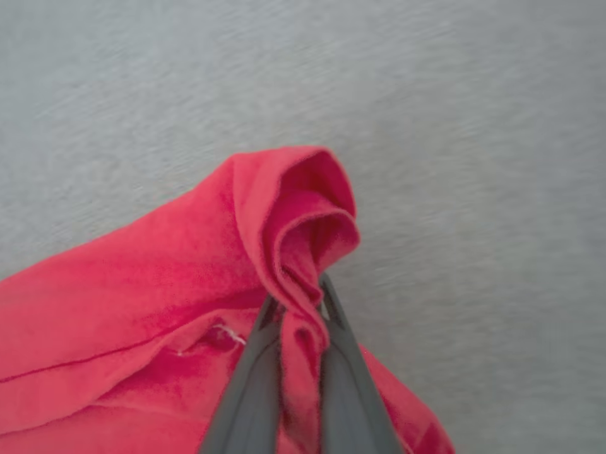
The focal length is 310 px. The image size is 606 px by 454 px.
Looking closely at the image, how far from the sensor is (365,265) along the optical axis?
0.143m

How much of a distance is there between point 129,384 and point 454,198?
16.5 cm

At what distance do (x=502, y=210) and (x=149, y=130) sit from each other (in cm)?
18.9

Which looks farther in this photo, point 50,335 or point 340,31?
point 340,31

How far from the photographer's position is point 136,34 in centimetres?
20.5

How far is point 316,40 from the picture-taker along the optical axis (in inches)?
6.95

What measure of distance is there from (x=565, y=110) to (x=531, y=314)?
0.096 m

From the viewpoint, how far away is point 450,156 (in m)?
0.148

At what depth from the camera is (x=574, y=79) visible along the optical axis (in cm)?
14.8

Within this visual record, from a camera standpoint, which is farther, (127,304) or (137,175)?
(137,175)

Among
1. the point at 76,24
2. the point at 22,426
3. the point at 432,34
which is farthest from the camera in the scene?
the point at 76,24

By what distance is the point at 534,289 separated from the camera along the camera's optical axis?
0.131 m

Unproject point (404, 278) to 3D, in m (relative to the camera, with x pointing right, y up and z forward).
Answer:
(0.045, -0.023, 0.139)

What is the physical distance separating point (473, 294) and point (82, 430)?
183 millimetres

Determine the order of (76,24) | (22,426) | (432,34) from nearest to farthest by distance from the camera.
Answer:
(22,426), (432,34), (76,24)

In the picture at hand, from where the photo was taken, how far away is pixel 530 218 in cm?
13.7

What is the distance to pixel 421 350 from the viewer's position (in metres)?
0.131

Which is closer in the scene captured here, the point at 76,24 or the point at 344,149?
the point at 344,149

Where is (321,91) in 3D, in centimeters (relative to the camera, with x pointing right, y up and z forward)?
(1.0, 7.3, 16.7)

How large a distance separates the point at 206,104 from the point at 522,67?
6.51 inches

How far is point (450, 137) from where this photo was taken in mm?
151

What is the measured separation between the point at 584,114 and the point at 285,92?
14.4 cm

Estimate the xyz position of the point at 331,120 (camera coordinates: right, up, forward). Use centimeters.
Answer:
(1.4, 5.5, 16.2)
